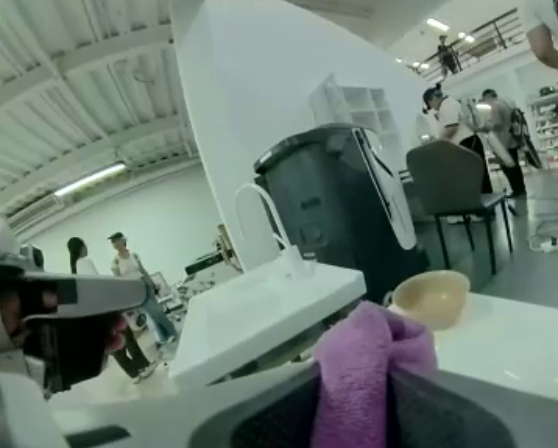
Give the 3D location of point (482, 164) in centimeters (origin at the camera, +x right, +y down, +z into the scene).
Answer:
(88.9, -29.8, 79.0)

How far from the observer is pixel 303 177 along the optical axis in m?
1.075

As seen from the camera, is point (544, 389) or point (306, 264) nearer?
point (544, 389)

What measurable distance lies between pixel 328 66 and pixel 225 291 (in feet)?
8.293

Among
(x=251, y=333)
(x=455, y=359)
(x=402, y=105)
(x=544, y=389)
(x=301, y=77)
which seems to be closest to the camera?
(x=544, y=389)

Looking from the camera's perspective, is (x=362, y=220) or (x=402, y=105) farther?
(x=402, y=105)

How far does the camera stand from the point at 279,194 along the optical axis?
48.01 inches

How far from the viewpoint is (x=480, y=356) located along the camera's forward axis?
163 millimetres

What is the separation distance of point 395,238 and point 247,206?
0.825 m

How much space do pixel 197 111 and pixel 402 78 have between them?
2.886m

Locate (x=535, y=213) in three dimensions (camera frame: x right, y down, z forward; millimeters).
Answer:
(2072, -148, 1203)

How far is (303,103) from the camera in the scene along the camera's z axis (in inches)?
86.14

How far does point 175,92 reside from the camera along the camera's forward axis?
2.594m

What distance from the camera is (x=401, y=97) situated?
8.568 ft

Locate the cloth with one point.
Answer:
(362, 431)

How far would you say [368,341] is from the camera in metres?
0.083

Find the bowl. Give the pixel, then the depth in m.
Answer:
[432,294], 0.291 m

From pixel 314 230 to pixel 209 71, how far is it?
3.836ft

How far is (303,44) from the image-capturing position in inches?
89.38
